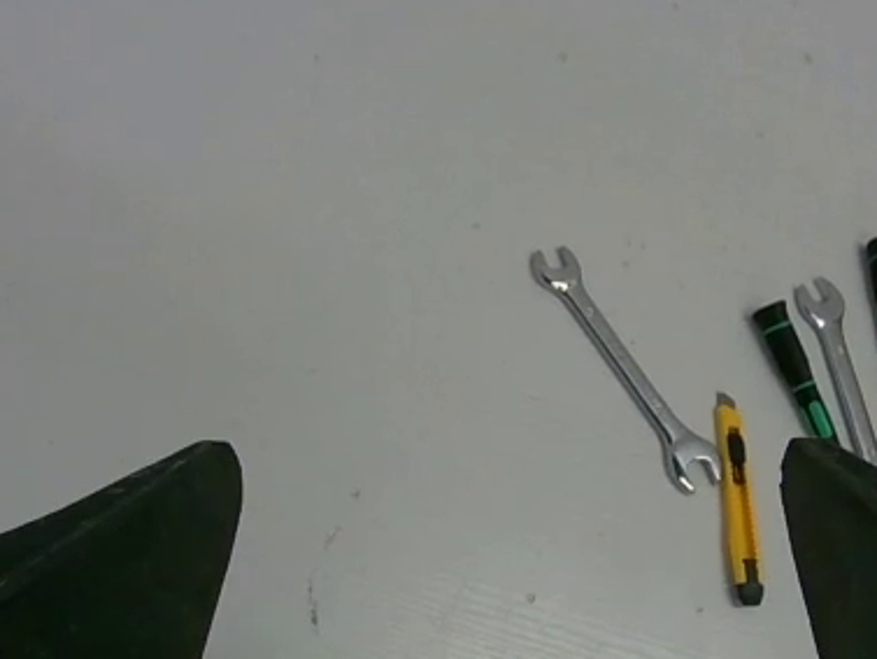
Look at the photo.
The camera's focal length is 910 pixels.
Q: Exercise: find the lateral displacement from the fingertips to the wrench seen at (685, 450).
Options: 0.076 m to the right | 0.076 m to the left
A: 0.076 m to the right
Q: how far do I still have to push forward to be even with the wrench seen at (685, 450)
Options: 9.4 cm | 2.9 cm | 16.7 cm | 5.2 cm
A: 16.7 cm
